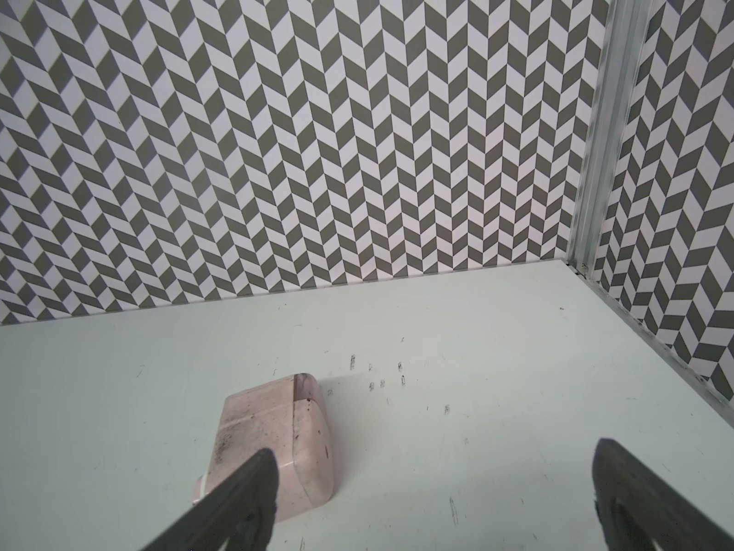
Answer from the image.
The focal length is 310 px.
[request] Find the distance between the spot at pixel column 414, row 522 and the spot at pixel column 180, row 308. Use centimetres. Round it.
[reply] 43 cm
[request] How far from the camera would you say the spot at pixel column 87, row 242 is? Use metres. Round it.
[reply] 0.51 m
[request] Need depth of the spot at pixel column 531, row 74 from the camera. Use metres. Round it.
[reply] 0.36 m
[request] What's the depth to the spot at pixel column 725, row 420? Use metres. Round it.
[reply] 0.19 m
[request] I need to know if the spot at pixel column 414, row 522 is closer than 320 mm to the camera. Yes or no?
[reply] Yes
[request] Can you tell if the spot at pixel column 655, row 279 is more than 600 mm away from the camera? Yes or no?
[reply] No
